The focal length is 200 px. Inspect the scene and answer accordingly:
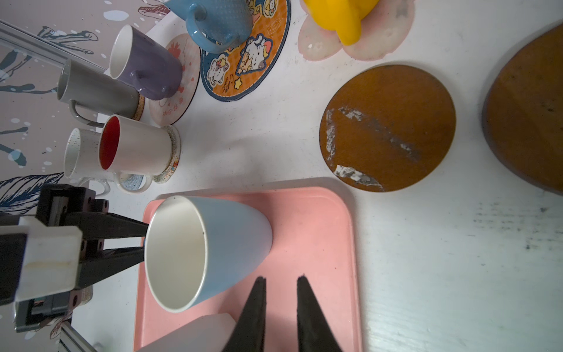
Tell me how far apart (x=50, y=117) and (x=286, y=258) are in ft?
2.691

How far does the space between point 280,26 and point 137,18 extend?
1.567 feet

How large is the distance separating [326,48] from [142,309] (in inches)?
19.12

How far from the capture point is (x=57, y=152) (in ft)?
1.957

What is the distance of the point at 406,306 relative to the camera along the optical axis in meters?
0.162

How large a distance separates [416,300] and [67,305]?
0.274m

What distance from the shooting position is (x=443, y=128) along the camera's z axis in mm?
154

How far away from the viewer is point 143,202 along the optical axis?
41.0cm

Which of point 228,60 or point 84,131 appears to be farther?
point 84,131

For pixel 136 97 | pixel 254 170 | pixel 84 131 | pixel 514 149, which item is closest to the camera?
pixel 514 149

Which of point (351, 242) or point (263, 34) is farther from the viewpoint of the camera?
point (263, 34)

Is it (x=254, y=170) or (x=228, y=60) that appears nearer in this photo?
(x=254, y=170)

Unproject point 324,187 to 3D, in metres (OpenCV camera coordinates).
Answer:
(0.047, 0.013, 0.210)

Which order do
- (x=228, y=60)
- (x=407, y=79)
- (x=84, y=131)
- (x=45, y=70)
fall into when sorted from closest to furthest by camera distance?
(x=407, y=79)
(x=228, y=60)
(x=84, y=131)
(x=45, y=70)

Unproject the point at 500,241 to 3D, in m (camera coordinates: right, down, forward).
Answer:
(0.155, 0.045, 0.139)

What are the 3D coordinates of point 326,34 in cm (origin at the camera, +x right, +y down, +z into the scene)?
(5.4, -15.0, 22.8)

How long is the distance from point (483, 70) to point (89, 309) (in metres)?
0.806

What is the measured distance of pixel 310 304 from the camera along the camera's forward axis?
7.5 centimetres

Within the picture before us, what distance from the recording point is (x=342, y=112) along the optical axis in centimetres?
19.8

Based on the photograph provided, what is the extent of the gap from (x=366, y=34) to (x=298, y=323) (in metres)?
0.242

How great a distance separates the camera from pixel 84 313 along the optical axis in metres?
0.497

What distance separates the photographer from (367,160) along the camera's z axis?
0.180 m

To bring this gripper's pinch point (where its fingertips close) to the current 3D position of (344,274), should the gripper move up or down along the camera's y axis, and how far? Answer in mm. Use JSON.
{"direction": "down", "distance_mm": 38}

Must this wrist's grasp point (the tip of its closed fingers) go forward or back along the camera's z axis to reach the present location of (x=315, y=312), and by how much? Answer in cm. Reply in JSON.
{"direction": "back", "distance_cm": 2.4}

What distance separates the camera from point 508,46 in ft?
0.484

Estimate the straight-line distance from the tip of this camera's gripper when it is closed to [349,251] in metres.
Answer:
0.114

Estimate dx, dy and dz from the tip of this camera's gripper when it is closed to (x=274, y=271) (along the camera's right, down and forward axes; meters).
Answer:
(-0.007, 0.054, 0.131)
